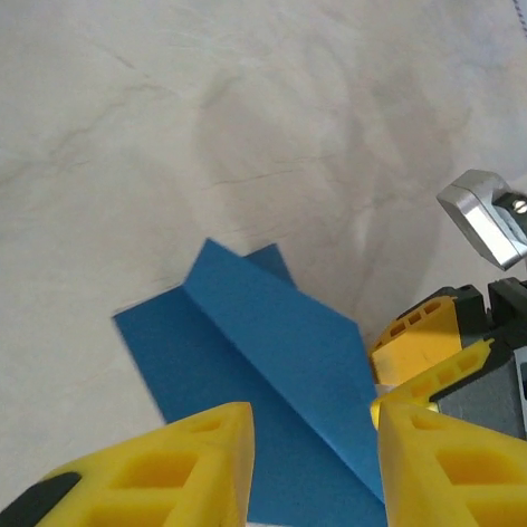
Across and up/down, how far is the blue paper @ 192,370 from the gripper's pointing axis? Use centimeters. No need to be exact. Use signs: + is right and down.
[-5, 6]
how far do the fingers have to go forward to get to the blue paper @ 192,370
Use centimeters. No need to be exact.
9
